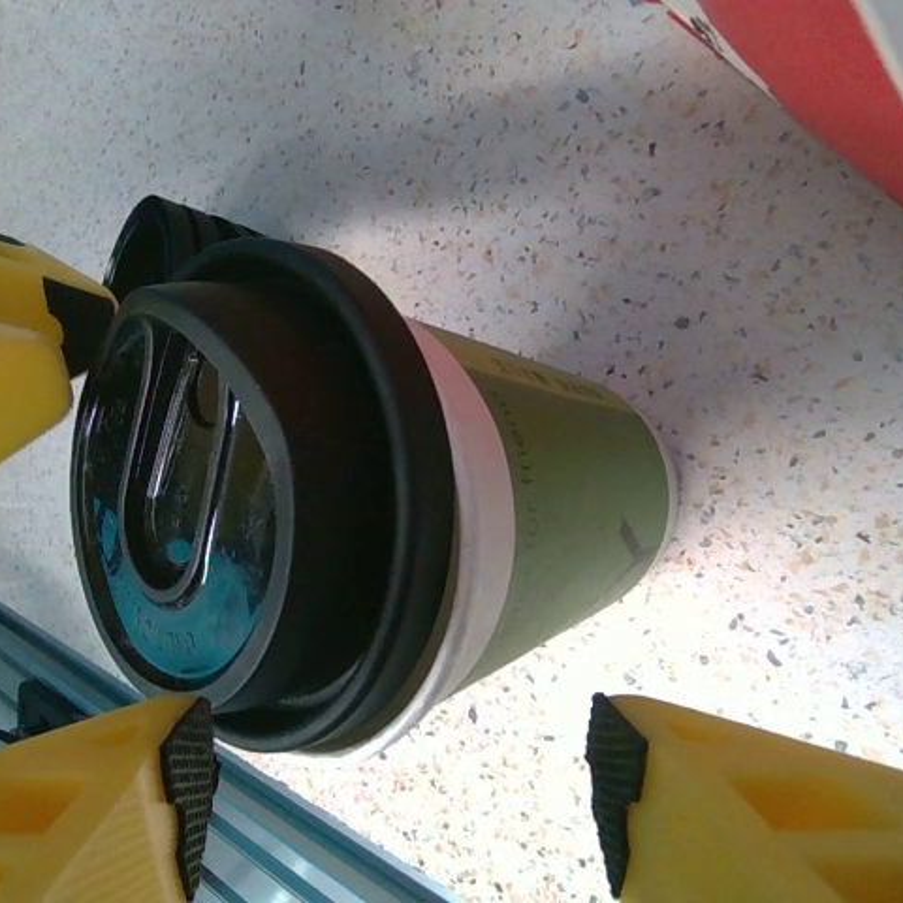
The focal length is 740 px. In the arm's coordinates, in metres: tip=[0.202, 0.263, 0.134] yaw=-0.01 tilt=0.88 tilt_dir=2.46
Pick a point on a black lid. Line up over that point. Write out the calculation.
Black lid: at (320, 593)
Where the gripper would land: (742, 609)
Offset right in the image: about -0.012 m
Offset up in the image: about 0.016 m
Image right, in the arm's axes = (cos(yaw), sin(yaw)) = (cos(-0.01), sin(-0.01)) = (1.000, -0.010)
Image up, in the arm's axes = (-sin(yaw), cos(yaw)) = (0.010, 1.000)
Move = offset right * image right + offset up * image up = -0.012 * (1.000, -0.010) + 0.016 * (0.010, 1.000) = (-0.012, 0.016) m
Goal = tip + move = (0.202, 0.263) + (-0.012, 0.016) = (0.190, 0.279) m
Distance to move = sqrt((-0.012)^2 + 0.016^2) = 0.02000 m
Lined up before moving (within 0.02 m)? 0.02000 >= 0.02, so no
